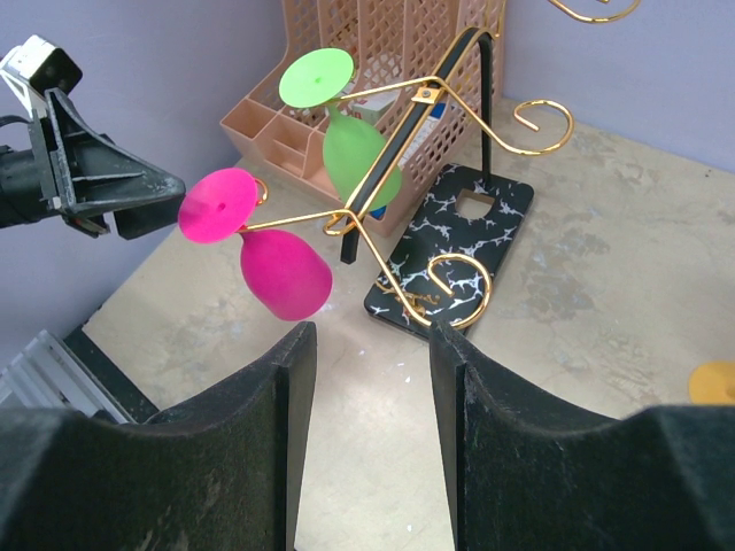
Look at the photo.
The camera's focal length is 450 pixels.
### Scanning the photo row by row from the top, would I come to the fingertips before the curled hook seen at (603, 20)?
No.

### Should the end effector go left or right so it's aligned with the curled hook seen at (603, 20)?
That's right.

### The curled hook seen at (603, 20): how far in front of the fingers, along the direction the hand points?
The curled hook seen at (603, 20): 32.2 centimetres.

